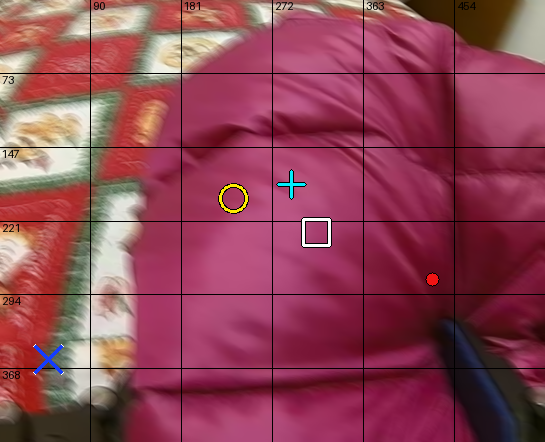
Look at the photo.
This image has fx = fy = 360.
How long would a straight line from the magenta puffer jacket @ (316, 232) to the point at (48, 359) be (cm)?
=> 11.3 centimeters
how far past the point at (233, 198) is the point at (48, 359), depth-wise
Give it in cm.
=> 2.8 centimeters
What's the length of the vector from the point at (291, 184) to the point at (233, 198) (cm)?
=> 1.4 centimeters
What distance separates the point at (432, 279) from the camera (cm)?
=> 9.1 centimeters
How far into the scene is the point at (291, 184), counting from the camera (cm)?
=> 8.3 centimeters
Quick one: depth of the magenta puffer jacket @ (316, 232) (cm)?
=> 7.9 centimeters
